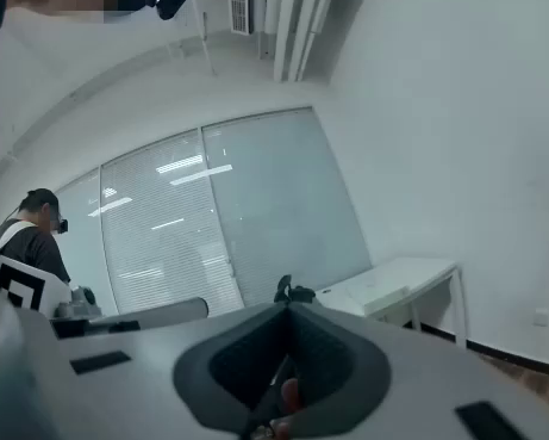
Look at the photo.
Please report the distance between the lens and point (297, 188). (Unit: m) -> 1.49 meters
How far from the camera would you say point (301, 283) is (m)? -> 1.37 meters
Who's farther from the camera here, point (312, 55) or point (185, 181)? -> point (312, 55)
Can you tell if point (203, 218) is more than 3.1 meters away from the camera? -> no
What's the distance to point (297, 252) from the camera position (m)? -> 1.41 meters
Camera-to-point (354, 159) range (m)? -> 1.56 meters
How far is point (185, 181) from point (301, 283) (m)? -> 1.28 meters
